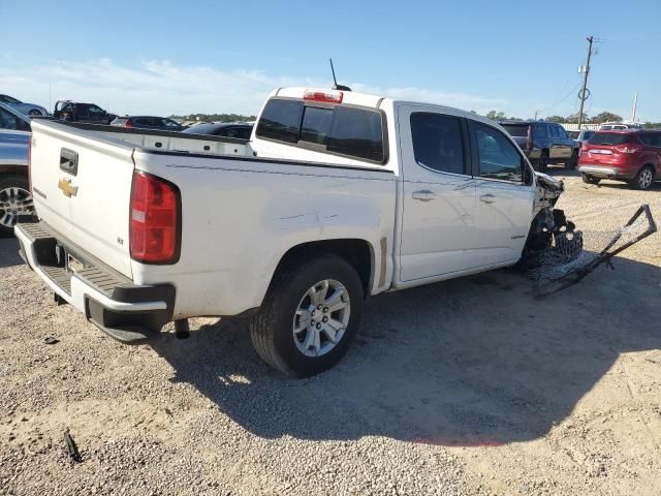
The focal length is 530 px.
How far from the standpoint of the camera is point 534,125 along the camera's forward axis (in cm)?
1659

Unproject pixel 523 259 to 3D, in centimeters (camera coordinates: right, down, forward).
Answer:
(222, 14, 611)

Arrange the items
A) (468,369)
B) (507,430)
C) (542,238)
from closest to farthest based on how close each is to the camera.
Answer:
(507,430)
(468,369)
(542,238)

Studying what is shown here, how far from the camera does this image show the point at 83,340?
397 centimetres

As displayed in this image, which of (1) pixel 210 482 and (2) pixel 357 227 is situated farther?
(2) pixel 357 227

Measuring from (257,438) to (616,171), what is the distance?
1455 cm

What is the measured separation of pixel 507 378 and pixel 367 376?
1.04 m

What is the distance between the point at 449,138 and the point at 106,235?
288 centimetres

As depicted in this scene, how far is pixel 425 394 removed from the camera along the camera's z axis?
356 centimetres

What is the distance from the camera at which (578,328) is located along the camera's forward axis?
16.0ft

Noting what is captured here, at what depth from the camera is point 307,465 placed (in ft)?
9.11

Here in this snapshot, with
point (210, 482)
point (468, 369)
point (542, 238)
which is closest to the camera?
point (210, 482)

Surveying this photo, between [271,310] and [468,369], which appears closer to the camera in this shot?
[271,310]

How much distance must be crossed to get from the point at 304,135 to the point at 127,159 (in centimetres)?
225

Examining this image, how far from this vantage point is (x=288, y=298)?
3.33 m

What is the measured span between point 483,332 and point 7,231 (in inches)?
228

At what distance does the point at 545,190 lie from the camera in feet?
19.9

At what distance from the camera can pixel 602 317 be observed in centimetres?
515

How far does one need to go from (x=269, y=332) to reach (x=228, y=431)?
64 cm

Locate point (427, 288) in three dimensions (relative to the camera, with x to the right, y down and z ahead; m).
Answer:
(1.03, 0.44, 5.67)

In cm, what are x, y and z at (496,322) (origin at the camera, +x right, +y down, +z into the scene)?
(153, 69, 490)

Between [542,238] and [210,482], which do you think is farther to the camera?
[542,238]

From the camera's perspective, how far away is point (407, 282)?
13.9 ft
